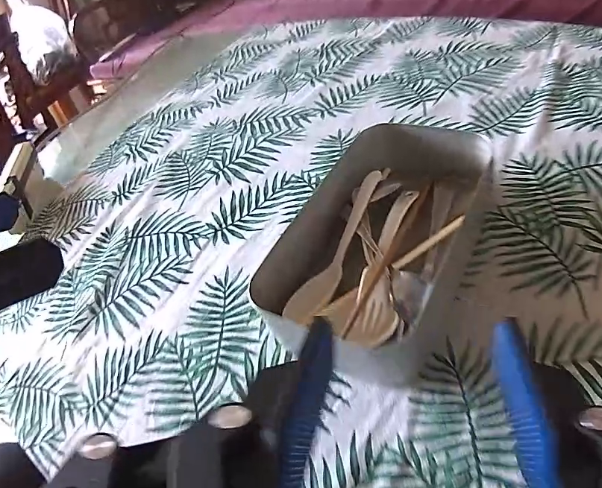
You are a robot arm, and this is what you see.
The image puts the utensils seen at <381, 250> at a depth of 33.5 cm.
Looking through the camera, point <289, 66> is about 68.2 cm away.
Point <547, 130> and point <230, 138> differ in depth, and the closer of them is point <547, 130>.
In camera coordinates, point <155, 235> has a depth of 48.5 cm.
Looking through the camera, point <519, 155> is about 39.0 cm away.
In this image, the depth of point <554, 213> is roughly 33.3 cm.
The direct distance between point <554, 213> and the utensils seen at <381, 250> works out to 14.9 cm.
